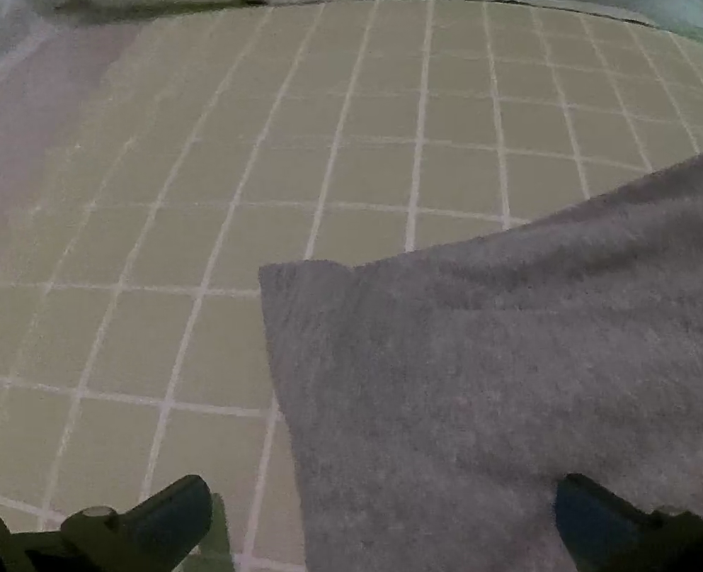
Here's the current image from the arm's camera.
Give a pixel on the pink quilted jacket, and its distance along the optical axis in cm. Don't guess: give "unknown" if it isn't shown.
unknown
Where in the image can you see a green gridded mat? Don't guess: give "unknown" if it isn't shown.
column 313, row 181
